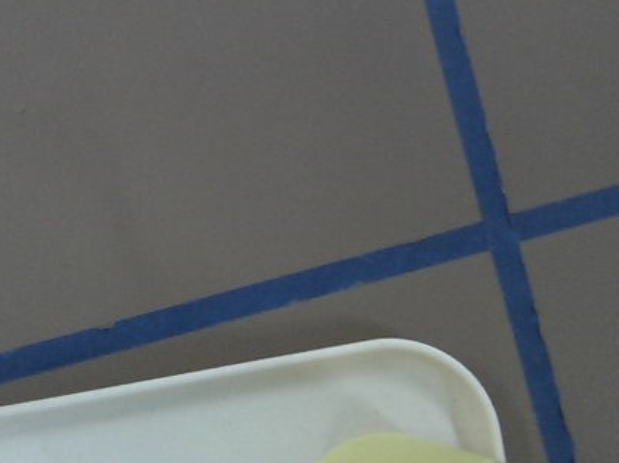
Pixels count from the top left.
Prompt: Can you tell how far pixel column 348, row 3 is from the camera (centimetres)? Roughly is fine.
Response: About 25 centimetres.

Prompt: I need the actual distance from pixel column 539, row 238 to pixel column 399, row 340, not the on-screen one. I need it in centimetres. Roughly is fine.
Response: About 6 centimetres apart.

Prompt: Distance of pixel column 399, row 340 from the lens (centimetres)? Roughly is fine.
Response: 24 centimetres from the camera.

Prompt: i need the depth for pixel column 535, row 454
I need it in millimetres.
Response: The camera is 248 millimetres from pixel column 535, row 454.

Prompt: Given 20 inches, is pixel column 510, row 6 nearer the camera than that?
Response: Yes

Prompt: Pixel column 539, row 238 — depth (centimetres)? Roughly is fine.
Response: I'd say 25 centimetres.

